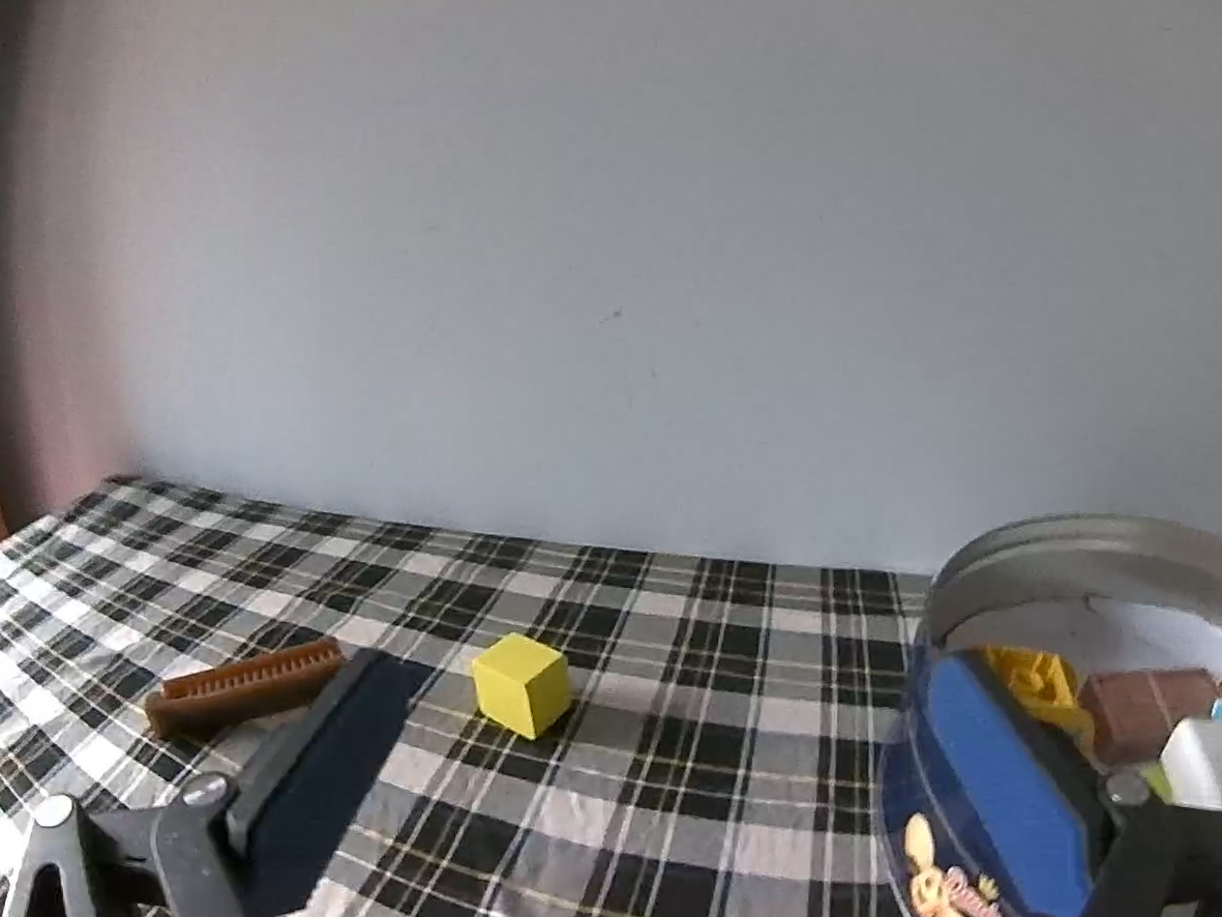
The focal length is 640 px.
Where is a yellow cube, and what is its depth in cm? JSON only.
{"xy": [523, 683], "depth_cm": 21.7}
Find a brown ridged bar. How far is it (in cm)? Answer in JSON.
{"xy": [244, 683], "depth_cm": 21.5}
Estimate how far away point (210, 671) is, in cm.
21.6
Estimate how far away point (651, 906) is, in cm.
16.0
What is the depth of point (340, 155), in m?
0.321
